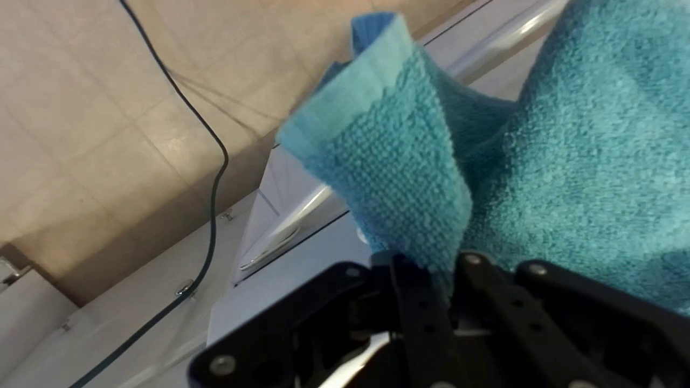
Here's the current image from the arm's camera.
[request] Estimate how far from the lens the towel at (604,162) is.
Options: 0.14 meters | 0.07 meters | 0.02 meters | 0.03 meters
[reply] 0.14 meters
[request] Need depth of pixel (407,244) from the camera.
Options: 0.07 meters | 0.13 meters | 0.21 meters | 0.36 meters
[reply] 0.13 meters
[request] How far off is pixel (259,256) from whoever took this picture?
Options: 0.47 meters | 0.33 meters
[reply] 0.33 meters
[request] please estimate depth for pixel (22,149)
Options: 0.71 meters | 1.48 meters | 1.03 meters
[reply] 1.03 meters
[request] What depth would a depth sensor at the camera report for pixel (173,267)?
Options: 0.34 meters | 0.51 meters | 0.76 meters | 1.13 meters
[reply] 0.76 meters
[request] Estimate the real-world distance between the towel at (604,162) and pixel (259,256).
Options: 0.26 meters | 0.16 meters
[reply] 0.26 meters
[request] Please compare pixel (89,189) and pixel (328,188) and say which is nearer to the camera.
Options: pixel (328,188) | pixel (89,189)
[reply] pixel (328,188)
